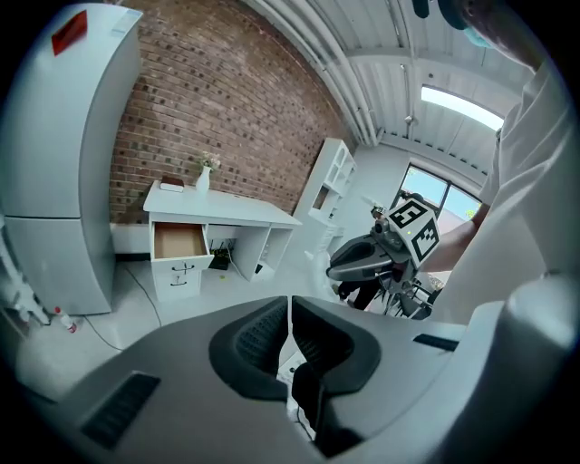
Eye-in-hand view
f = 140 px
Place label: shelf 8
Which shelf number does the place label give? Shelf 8
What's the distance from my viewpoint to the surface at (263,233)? 1.39 m
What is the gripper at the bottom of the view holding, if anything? Nothing that I can see
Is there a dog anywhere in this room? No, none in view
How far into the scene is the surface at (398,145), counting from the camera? 2.50 m
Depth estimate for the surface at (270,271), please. 1.79 m
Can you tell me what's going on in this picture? A wrist-level fisheye view shows a gripper's dark fingers in a bright room with a white desk, a tall pale cabinet or fridge, a brick wall, and another gripper-like device with black-and-white markers near a person's arm.
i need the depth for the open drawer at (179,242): 0.77 m
